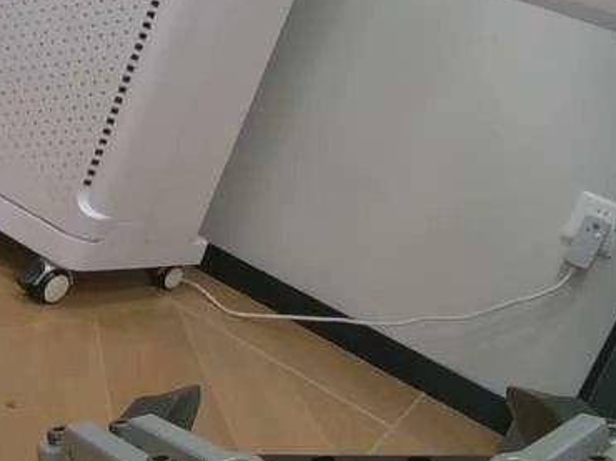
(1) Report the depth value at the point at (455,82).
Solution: About 1149 millimeters
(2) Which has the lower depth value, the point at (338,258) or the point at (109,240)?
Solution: The point at (109,240)
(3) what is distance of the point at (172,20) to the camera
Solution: About 805 millimeters
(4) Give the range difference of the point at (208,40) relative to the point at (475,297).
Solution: About -249 millimeters
